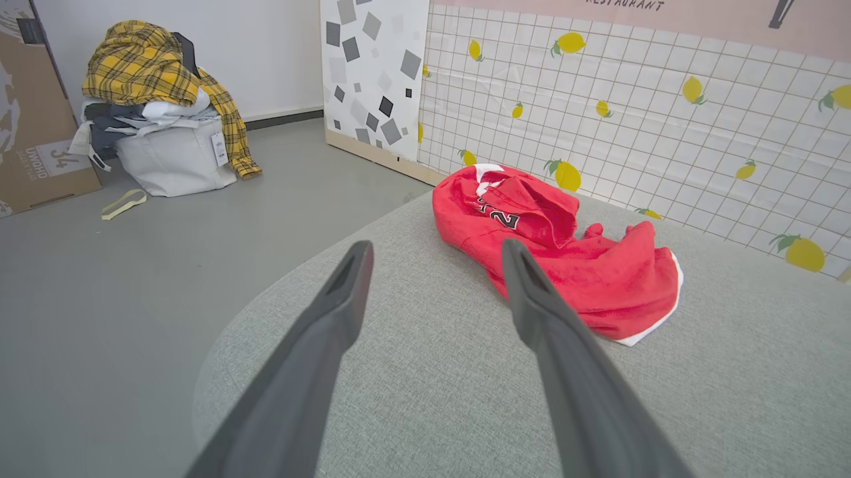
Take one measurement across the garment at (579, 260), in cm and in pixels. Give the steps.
Actual size ≈ 24.0 cm
Endpoints: (433, 202), (677, 299)
Apparent size = √((677 - 433)² + (299 - 202)²) = 263 px
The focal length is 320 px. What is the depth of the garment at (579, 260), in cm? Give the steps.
Depth = focal length · actual size / apparent size = 320 · 24.0 / 263 = 29.2 cm
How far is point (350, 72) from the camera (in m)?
1.308
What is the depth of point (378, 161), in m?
1.421
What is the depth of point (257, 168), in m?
1.260
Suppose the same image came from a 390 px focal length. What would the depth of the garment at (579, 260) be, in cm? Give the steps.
Depth = focal length · actual size / apparent size = 390 · 24.0 / 263 = 35.6 cm
